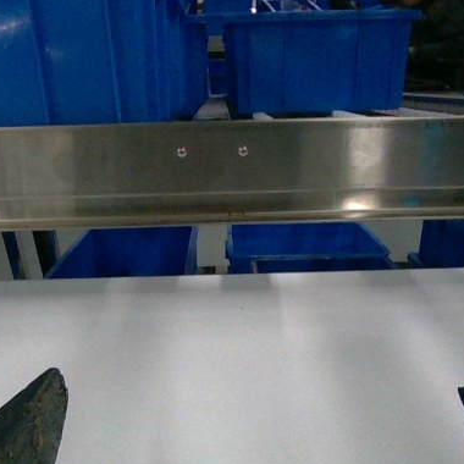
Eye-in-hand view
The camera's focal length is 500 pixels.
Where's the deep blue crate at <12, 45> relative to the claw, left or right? My answer: left.
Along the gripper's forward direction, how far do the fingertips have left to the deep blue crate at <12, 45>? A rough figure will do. 39cm more.
